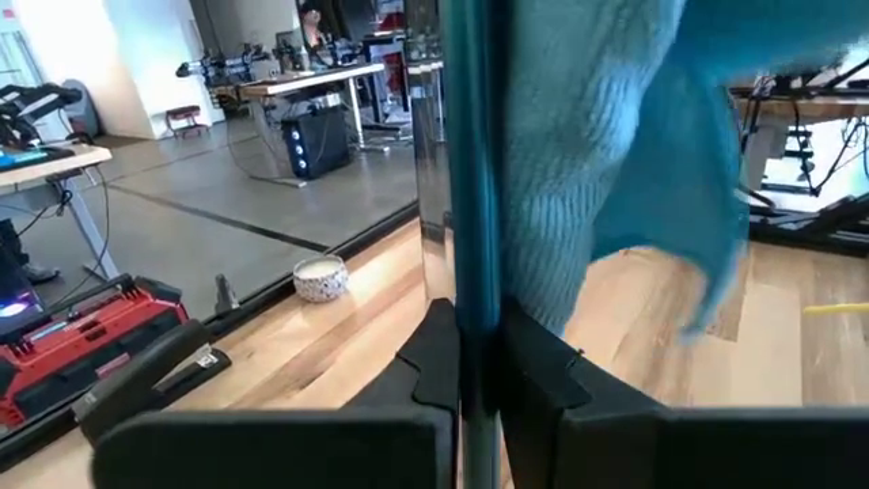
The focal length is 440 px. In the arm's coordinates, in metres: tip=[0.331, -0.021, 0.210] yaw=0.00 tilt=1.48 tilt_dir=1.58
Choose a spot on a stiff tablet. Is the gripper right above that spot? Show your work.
Stiff tablet: at (471, 163)
Spot straight below the gripper: (478, 325)
Offset right in the picture ≈ -0.002 m
Offset up in the picture ≈ -0.009 m (as if seen from straight overhead; perspective puts the point's pixel above the landing spot)
Picture right, in the arm's axes = (cos(yaw), sin(yaw)) = (cos(0.00), sin(0.00)) = (1.000, 0.000)
Picture up, in the arm's axes = (-sin(yaw), cos(yaw)) = (0.000, 1.000)
Move = offset right * picture right + offset up * picture up = -0.002 * (1.000, 0.000) + (-0.009) * (0.000, 1.000) = (-0.002, -0.009) m
Target = tip + move = (0.331, -0.021) + (-0.002, -0.009) = (0.329, -0.030) m
Distance to move = sqrt((-0.002)^2 + (-0.009)^2) = 0.009 m
Lined up (within 0.02 m)? 0.009 < 0.02, so yes
